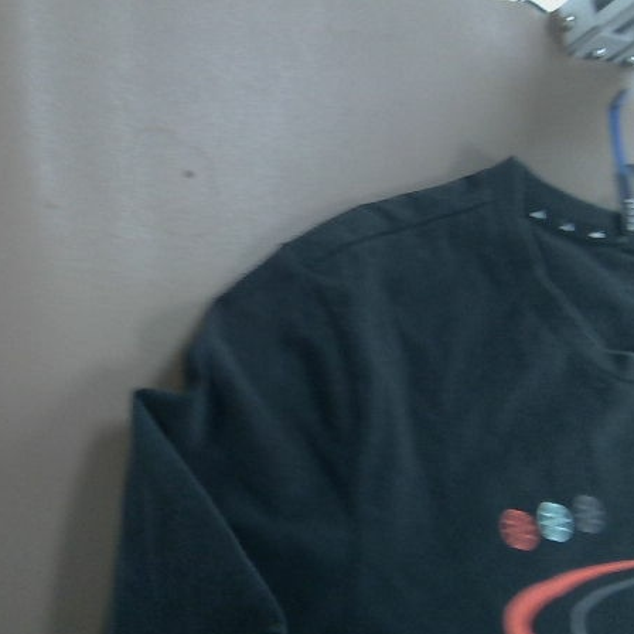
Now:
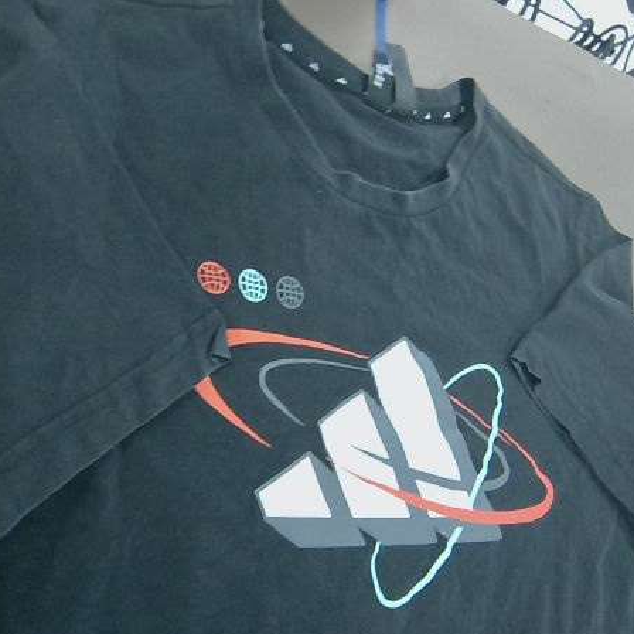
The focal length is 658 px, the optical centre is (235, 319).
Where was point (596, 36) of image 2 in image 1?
out of view
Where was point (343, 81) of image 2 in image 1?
[599, 235]
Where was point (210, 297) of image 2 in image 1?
[516, 555]
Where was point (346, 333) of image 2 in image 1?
out of view
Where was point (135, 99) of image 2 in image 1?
[416, 350]
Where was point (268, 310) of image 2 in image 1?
[571, 544]
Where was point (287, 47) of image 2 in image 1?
[540, 215]
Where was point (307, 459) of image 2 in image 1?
out of view
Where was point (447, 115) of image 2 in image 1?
out of view
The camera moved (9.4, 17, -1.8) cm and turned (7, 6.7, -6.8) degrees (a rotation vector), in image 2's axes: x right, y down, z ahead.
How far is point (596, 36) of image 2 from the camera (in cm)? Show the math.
In image 1: out of view, so can't triangulate
Estimated depth ≈ 70.9 cm
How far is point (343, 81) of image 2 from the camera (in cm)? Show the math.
In image 1: (599, 235)
Lens distortion: small
Corrected for the turn = (599, 235) rotated by (-7, -6.7, 6.8) degrees = (505, 355)
Parallax in y = 355 − 81 = 274 px
Pixels from centre = 355 − 319 = 36 px
Depth = (focal length × move down − pixels from centre × move ahead) ÷ parallax = (658 × 17 − 36 × (-1.8)) ÷ 274 = (11186 − (-64.8)) ÷ 274 = 11250.8 ÷ 274 = 41.1 cm
